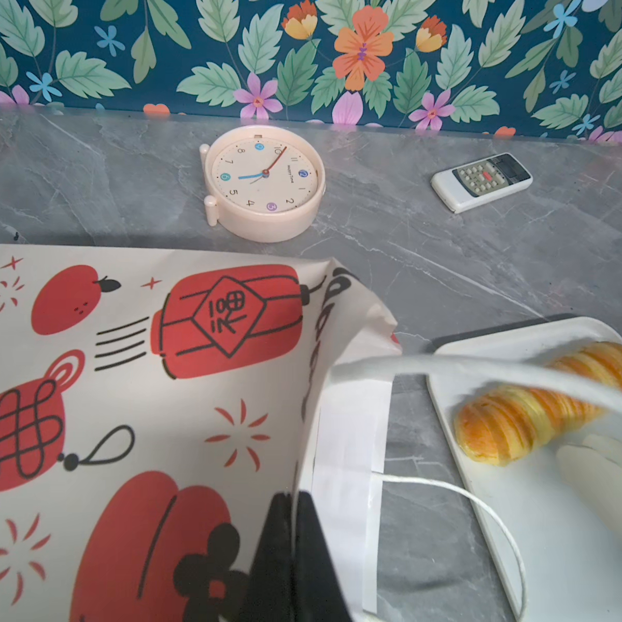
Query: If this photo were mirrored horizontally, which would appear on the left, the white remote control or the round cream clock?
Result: The white remote control.
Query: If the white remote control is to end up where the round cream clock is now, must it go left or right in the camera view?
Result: Left.
